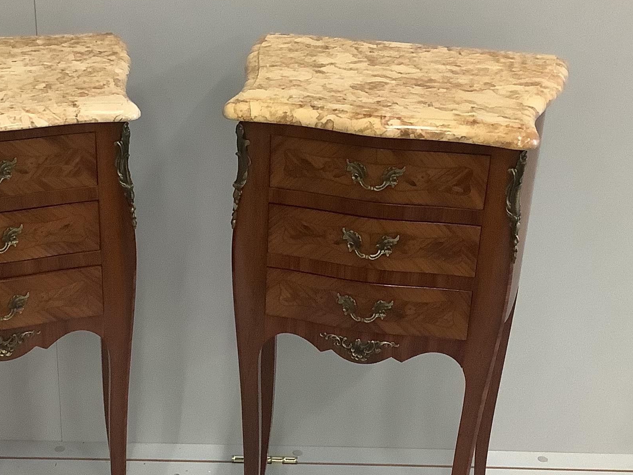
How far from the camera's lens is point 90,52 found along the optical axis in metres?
1.65

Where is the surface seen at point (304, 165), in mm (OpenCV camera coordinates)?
(-19, -102, 1472)

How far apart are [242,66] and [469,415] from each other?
76 cm

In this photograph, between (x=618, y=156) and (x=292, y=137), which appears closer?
(x=292, y=137)

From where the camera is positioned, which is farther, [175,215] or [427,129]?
[175,215]

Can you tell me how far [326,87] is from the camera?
149cm

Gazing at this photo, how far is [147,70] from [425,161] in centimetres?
68

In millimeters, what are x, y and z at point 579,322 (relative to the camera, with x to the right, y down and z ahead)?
(537, 177, 2111)

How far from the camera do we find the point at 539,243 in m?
2.04

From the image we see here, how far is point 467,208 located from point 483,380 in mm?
288

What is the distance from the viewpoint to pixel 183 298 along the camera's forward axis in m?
2.04

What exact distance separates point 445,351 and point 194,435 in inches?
30.3

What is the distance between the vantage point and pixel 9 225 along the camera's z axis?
57.2 inches

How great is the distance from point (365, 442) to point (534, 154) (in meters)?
0.79

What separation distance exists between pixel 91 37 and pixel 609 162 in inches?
39.2

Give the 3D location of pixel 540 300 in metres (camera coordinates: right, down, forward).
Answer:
(0.45, 0.13, 2.08)

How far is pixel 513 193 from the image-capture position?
144 centimetres

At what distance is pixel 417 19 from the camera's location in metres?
1.89

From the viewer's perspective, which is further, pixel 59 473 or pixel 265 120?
pixel 59 473

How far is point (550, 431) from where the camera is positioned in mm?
2204

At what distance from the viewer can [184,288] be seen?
203 cm
